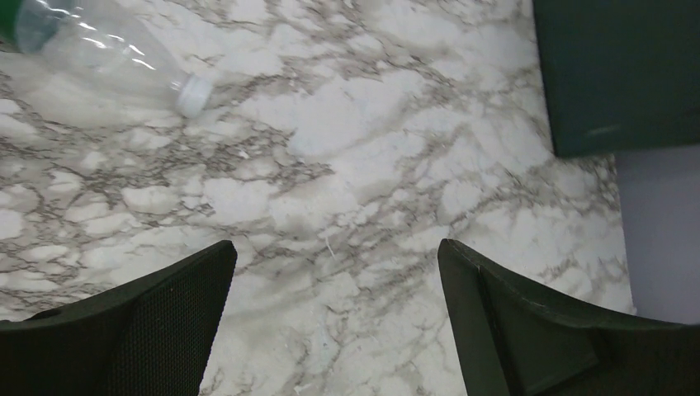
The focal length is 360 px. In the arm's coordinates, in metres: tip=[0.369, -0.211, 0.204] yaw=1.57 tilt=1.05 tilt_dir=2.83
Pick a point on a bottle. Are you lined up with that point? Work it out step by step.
Bottle: at (93, 41)
Spot straight below the gripper: (241, 241)
Offset right in the picture ≈ -0.116 m
Offset up in the picture ≈ 0.154 m
Picture right, in the arm's axes = (cos(yaw), sin(yaw)) = (cos(1.57), sin(1.57)) = (0.001, 1.000)
Picture up, in the arm's axes = (-sin(yaw), cos(yaw)) = (-1.000, 0.001)
Move = offset right × picture right + offset up × picture up = -0.116 × (0.001, 1.000) + 0.154 × (-1.000, 0.001) = (-0.154, -0.116) m
Goal = tip + move = (0.369, -0.211) + (-0.154, -0.116) = (0.215, -0.327) m
Distance to move = √((-0.154)² + (-0.116)²) = 0.193 m
Lined up (within 0.02 m)? 0.193 ≥ 0.02, so no
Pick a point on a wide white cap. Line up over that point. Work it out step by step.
Wide white cap: at (193, 99)
Spot straight below the gripper: (241, 241)
Offset right in the picture ≈ -0.047 m
Offset up in the picture ≈ 0.107 m
Picture right, in the arm's axes = (cos(yaw), sin(yaw)) = (cos(1.57), sin(1.57)) = (0.001, 1.000)
Picture up, in the arm's axes = (-sin(yaw), cos(yaw)) = (-1.000, 0.001)
Move = offset right × picture right + offset up × picture up = -0.047 × (0.001, 1.000) + 0.107 × (-1.000, 0.001) = (-0.107, -0.047) m
Goal = tip + move = (0.369, -0.211) + (-0.107, -0.047) = (0.262, -0.258) m
Distance to move = √((-0.107)² + (-0.047)²) = 0.117 m
Already lined up (within 0.02 m)? 0.117 ≥ 0.02, so no
